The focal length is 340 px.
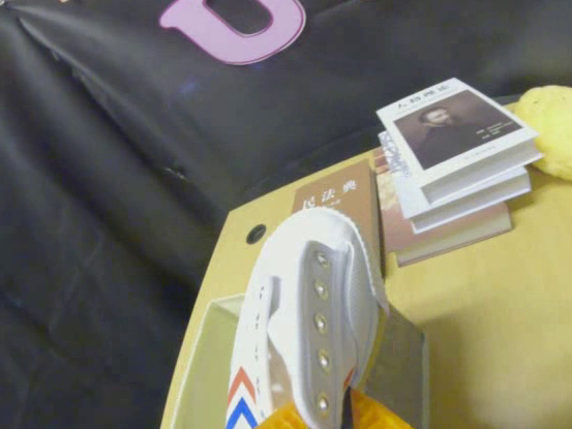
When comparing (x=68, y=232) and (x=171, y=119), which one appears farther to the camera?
(x=171, y=119)

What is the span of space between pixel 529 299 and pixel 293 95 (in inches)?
27.39

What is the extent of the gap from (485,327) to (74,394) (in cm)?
85.8

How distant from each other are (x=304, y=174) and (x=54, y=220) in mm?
681

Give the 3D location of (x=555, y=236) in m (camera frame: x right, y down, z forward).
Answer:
(0.328, 0.017, 0.321)

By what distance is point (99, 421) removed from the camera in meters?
0.591

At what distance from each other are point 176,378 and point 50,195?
1.982ft

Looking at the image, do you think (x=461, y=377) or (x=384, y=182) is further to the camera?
(x=384, y=182)

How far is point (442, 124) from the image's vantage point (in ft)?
1.446

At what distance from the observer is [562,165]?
1.075 ft

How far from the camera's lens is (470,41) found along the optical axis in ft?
1.831

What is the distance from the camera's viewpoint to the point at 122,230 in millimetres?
876

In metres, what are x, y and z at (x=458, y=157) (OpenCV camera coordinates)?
(0.204, -0.086, 0.369)

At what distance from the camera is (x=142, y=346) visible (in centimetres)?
78.7

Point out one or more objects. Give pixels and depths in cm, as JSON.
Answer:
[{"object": "yellow worktop", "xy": [554, 292], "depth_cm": 27.7}, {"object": "pale open box", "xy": [204, 374], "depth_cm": 31.0}, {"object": "white shoe", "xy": [306, 323], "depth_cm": 12.0}, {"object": "brown book", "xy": [337, 200], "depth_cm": 58.2}]

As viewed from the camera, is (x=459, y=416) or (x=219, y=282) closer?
(x=459, y=416)

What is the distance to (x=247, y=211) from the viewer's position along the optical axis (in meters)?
0.867

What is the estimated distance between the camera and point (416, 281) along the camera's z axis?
1.334 feet
